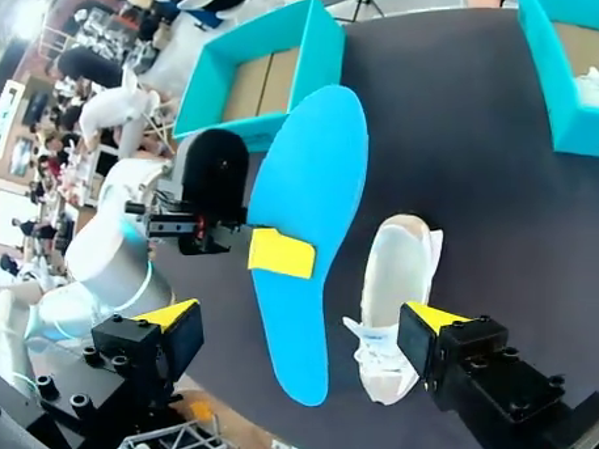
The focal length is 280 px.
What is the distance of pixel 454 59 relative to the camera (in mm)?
384

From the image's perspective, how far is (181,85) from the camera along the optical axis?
2527 millimetres

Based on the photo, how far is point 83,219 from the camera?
1904 millimetres

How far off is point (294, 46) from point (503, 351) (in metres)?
0.730

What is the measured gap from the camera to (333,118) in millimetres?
177

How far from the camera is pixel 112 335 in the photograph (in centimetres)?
6.4

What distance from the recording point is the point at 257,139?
526 mm

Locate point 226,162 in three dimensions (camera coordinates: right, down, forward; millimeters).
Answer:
(-65, -54, 234)

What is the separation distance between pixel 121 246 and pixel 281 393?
427mm

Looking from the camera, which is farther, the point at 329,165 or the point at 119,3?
the point at 119,3

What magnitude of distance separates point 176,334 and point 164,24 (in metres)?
4.988

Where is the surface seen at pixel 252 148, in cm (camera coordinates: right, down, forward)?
(-10.6, -17.0, 59.8)

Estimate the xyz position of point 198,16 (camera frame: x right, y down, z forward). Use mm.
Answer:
(-1085, -2182, 2161)

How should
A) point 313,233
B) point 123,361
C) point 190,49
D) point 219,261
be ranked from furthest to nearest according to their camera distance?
1. point 190,49
2. point 219,261
3. point 313,233
4. point 123,361

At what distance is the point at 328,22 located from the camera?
18.02 inches

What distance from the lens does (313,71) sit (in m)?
0.433

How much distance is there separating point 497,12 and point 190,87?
75.3 centimetres

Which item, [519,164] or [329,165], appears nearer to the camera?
[329,165]

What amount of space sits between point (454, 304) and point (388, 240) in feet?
0.517

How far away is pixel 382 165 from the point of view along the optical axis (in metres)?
0.450

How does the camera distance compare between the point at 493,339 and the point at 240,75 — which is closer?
the point at 493,339

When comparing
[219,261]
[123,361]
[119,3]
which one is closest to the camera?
[123,361]

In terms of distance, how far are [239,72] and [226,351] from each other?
2.478 feet
